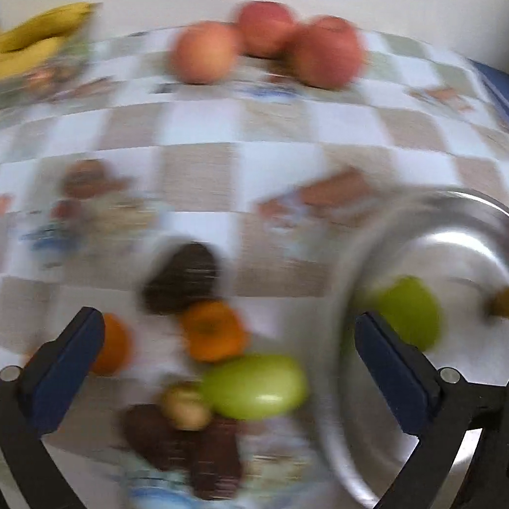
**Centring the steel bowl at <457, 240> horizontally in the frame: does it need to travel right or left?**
left

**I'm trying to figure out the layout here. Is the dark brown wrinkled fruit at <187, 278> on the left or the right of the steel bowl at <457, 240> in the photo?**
left

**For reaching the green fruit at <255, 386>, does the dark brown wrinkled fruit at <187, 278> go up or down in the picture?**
down

